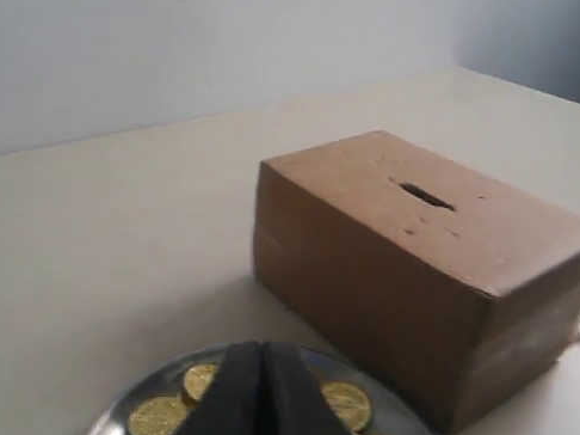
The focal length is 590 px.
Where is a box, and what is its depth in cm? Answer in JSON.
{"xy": [449, 280], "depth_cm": 31.0}
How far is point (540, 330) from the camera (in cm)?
35.6
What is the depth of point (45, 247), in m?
0.51
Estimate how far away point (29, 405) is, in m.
0.36
